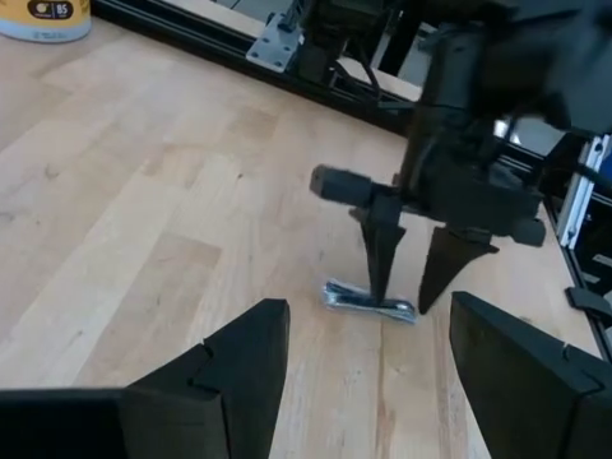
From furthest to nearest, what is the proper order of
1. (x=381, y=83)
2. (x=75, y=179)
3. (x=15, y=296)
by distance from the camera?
(x=381, y=83), (x=75, y=179), (x=15, y=296)

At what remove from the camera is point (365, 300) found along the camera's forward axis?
1.094 ft

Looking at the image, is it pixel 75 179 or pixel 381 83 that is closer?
pixel 75 179

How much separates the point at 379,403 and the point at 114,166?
28.8 cm

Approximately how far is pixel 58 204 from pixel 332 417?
9.96 inches

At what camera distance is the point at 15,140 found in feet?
1.15

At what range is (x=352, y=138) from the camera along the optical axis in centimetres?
50.8

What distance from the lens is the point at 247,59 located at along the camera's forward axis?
51.9 centimetres

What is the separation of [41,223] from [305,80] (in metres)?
0.35

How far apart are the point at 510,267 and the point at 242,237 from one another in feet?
0.94

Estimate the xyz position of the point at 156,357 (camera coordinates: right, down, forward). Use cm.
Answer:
(-9.4, 8.1, 26.4)

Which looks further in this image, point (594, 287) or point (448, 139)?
point (594, 287)

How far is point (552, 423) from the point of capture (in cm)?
6.2

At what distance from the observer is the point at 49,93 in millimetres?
399

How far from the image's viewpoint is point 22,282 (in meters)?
0.27

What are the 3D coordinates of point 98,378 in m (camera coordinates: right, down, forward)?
(-0.121, 0.087, 0.246)

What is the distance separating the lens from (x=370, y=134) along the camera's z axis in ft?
1.73

